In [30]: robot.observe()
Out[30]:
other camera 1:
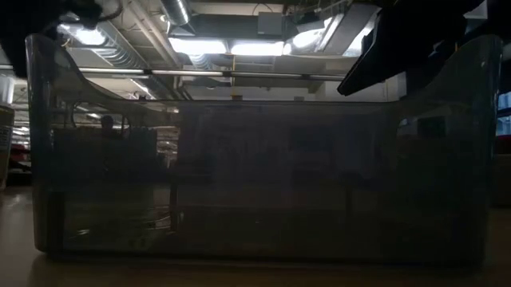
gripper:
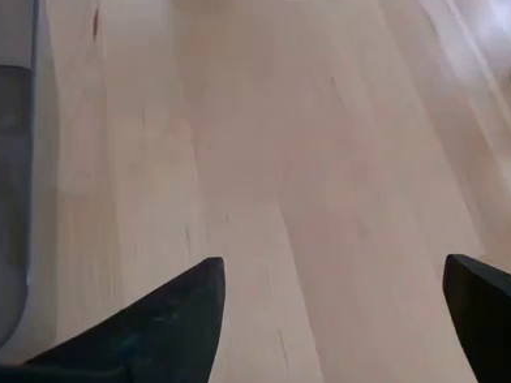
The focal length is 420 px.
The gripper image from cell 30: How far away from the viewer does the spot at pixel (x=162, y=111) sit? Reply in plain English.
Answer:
I'd estimate 27.7 cm.
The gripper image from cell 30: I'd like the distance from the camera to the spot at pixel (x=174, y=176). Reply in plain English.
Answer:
Close to 25.7 cm.
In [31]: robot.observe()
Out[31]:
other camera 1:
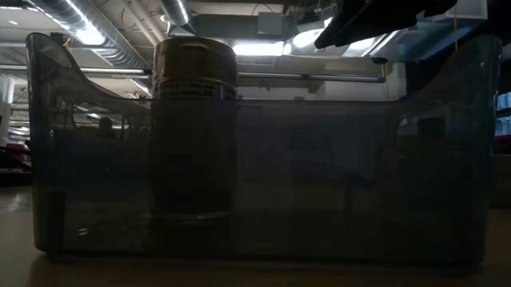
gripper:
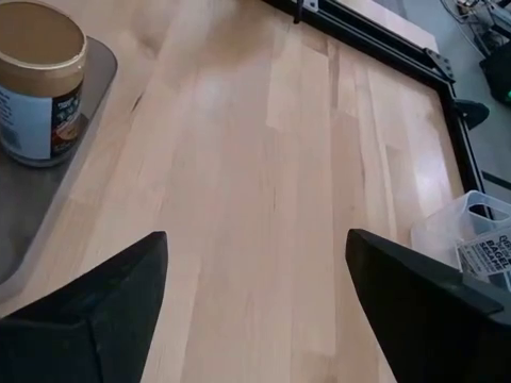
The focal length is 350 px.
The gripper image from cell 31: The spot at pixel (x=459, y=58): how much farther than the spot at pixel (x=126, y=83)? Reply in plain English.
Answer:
The spot at pixel (x=459, y=58) is 282.2 cm farther back.
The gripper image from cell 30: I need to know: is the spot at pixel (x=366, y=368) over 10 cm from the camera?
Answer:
Yes
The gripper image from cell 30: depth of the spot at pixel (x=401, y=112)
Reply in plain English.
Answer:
Looks like 32.5 cm.
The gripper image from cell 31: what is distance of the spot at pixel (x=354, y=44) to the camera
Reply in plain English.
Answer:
Its depth is about 59.3 cm.
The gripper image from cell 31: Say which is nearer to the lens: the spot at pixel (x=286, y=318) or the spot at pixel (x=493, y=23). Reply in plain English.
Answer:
The spot at pixel (x=286, y=318) is closer to the camera.
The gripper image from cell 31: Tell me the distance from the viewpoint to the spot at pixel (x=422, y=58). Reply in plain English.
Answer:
65.8 cm.
